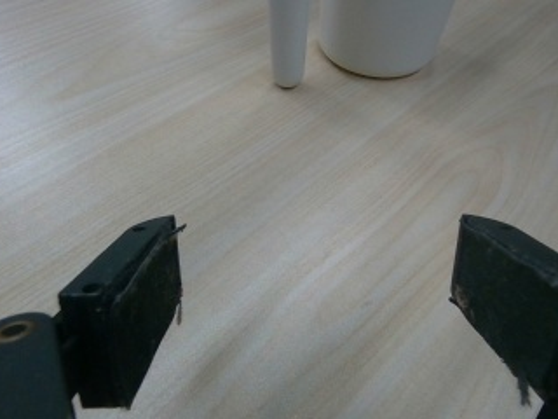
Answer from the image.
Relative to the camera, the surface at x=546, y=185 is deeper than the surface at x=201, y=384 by 2.0in.
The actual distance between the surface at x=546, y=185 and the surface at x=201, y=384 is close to 6.6in.
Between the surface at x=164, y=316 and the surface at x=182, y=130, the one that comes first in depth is the surface at x=164, y=316.
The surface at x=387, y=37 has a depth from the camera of 7.5in.
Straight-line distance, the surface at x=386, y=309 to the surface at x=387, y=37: 5.4in.
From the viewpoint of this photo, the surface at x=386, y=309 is 5.2in away.
